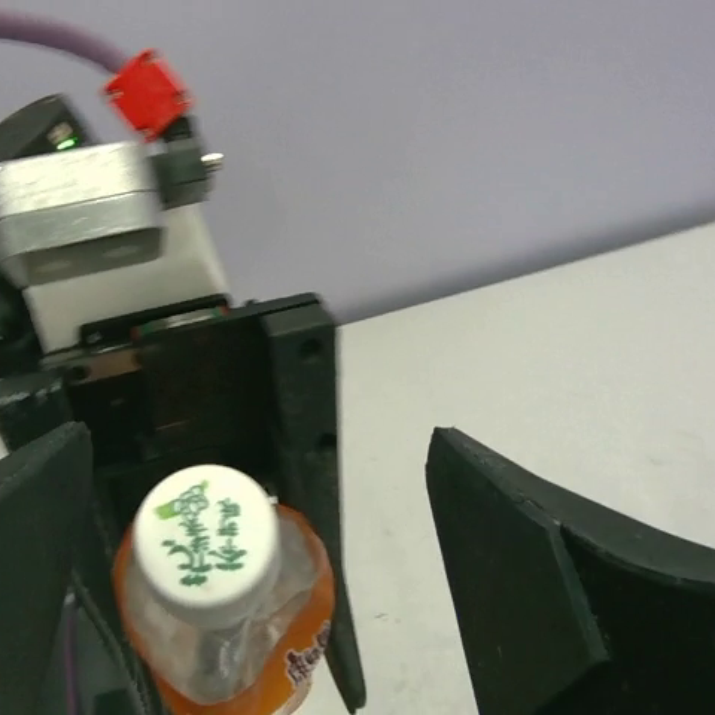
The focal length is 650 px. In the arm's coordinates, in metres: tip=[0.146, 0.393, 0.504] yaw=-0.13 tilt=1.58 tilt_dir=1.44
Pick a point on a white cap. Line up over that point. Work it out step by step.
White cap: pixel (207, 522)
Where the gripper would land: (287, 512)
Gap right in the picture ≈ -0.009 m
Gap up in the picture ≈ -0.023 m
Picture right, in the arm's axes = (cos(yaw), sin(yaw)) = (cos(-0.13), sin(-0.13)) = (0.992, -0.130)
Picture up, in the arm's axes = (-sin(yaw), cos(yaw)) = (0.130, 0.992)
Move = gap right × picture right + gap up × picture up = -0.009 × (0.992, -0.130) + (-0.023) × (0.130, 0.992) = (-0.012, -0.022) m
New position = tip + move = (0.146, 0.393) + (-0.012, -0.022) = (0.134, 0.371) m
Distance to move = √((-0.012)² + (-0.022)²) = 0.025 m
Lined up before the move (within 0.02 m)? 0.025 ≥ 0.02, so no
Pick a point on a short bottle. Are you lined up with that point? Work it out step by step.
Short bottle: pixel (221, 566)
Where the gripper would land: (287, 512)
Gap right in the picture ≈ -0.006 m
Gap up in the picture ≈ -0.032 m
Picture right, in the arm's axes = (cos(yaw), sin(yaw)) = (cos(-0.13), sin(-0.13)) = (0.992, -0.130)
Picture up, in the arm's axes = (-sin(yaw), cos(yaw)) = (0.130, 0.992)
Move = gap right × picture right + gap up × picture up = -0.006 × (0.992, -0.130) + (-0.032) × (0.130, 0.992) = (-0.010, -0.031) m
New position = tip + move = (0.146, 0.393) + (-0.010, -0.031) = (0.136, 0.362) m
Distance to move = √((-0.010)² + (-0.031)²) = 0.033 m
Lined up (within 0.02 m)? 0.033 ≥ 0.02, so no
